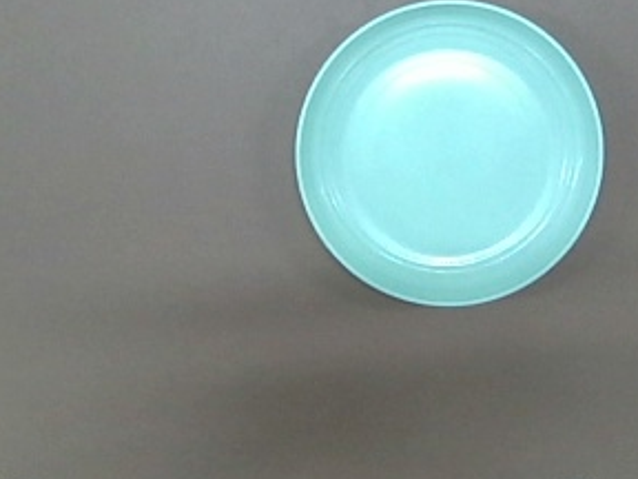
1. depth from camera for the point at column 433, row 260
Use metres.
The depth is 0.572 m.
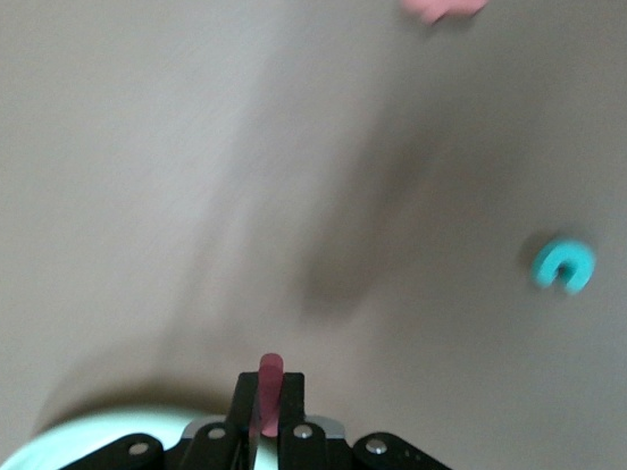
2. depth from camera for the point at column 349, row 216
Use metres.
The depth is 0.206 m.
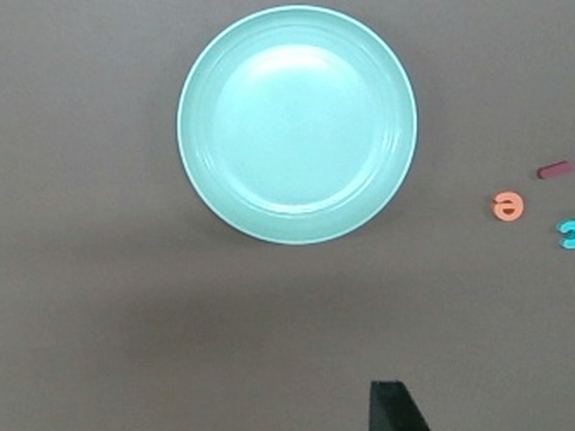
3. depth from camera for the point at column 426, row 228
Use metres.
The depth is 0.603 m.
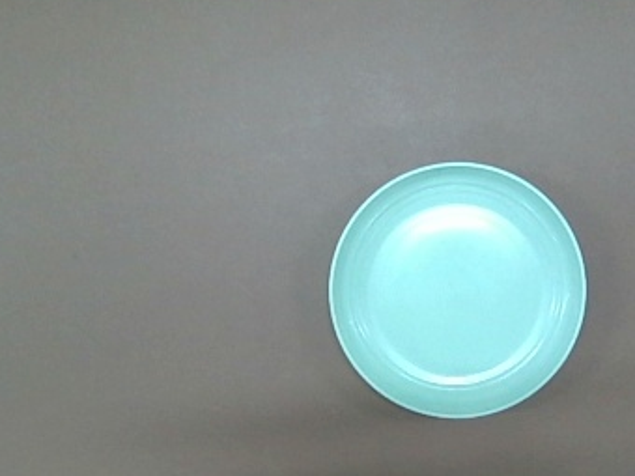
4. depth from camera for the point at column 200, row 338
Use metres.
The depth is 0.593 m.
